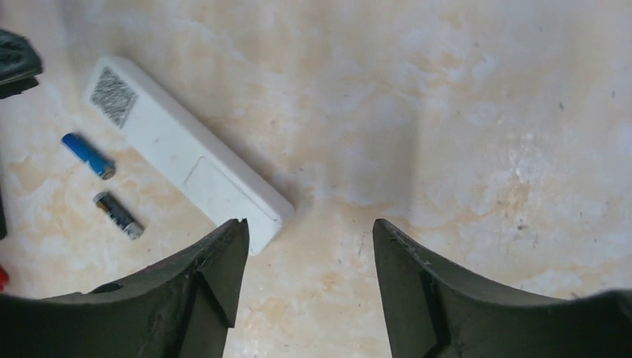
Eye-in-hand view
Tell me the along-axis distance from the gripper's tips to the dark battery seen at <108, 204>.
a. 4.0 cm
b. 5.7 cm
b. 5.7 cm
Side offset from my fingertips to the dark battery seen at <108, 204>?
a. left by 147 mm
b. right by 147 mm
a. left by 147 mm
